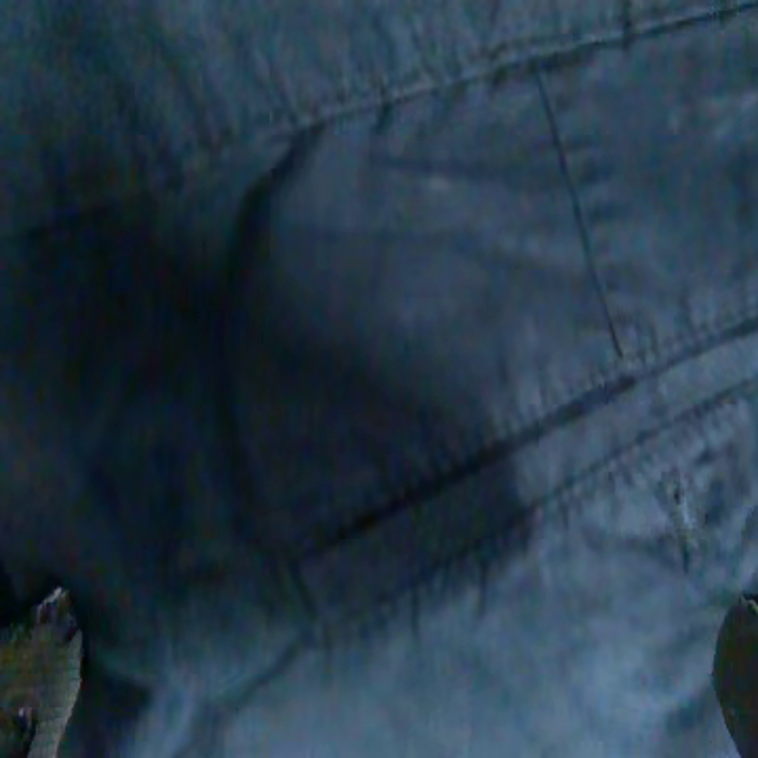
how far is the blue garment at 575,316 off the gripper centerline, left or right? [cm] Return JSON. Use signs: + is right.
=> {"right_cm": 3.3}
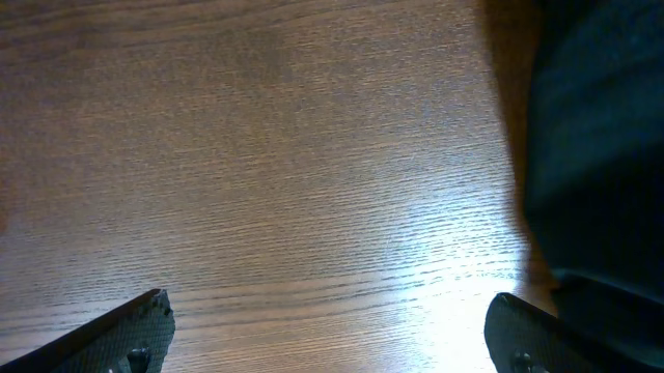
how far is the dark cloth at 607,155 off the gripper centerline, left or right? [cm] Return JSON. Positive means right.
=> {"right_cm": 12.8}
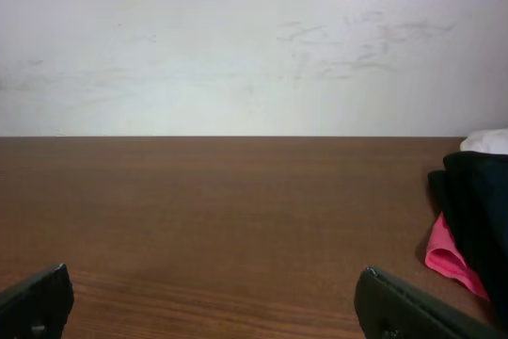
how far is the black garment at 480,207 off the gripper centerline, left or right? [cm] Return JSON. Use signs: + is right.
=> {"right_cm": 26.2}
